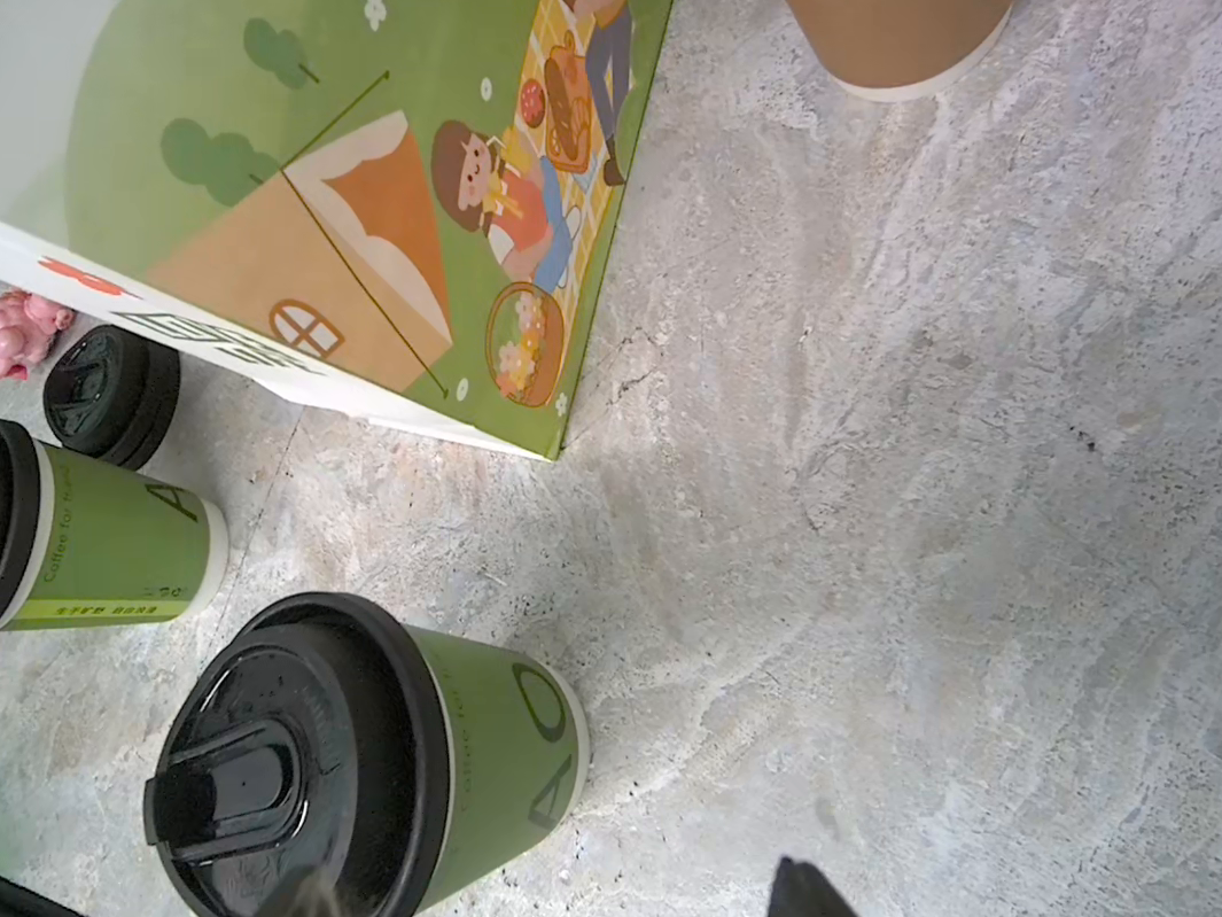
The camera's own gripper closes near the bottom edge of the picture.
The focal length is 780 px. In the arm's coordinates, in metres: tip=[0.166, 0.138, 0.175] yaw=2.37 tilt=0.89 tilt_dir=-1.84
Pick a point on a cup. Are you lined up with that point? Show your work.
Cup: at (28, 535)
Where the gripper would land if lowered straight down: (827, 780)
Error right in the picture ≈ -0.280 m
Error up in the picture ≈ 0.082 m
Picture right, in the arm's axes = (cos(yaw), sin(yaw)) = (cos(2.37), sin(2.37)) = (-0.717, 0.697)
Picture up, in the arm's axes = (-sin(yaw), cos(yaw)) = (-0.697, -0.717)
Move = error right × picture right + error up × picture up = -0.280 × (-0.717, 0.697) + 0.082 × (-0.697, -0.717) = (0.144, -0.254) m
Target = tip + move = (0.166, 0.138) + (0.144, -0.254) = (0.310, -0.116) m
Length of the move = √(0.144² + (-0.254)²) = 0.292 m
Lined up (within 0.02 m)? 0.292 ≥ 0.02, so no
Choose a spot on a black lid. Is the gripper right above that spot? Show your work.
Black lid: at (113, 381)
Where the gripper would land if lowered straight down: (827, 780)
Error right in the picture ≈ -0.367 m
Error up in the picture ≈ 0.188 m
Picture right, in the arm's axes = (cos(yaw), sin(yaw)) = (cos(2.37), sin(2.37)) = (-0.717, 0.697)
Picture up, in the arm's axes = (-sin(yaw), cos(yaw)) = (-0.697, -0.717)
Move = error right × picture right + error up × picture up = -0.367 × (-0.717, 0.697) + 0.188 × (-0.697, -0.717) = (0.132, -0.391) m
Target = tip + move = (0.166, 0.138) + (0.132, -0.391) = (0.298, -0.253) m
Length of the move = √(0.132² + (-0.391)²) = 0.413 m
Lined up (within 0.02 m)? 0.413 ≥ 0.02, so no
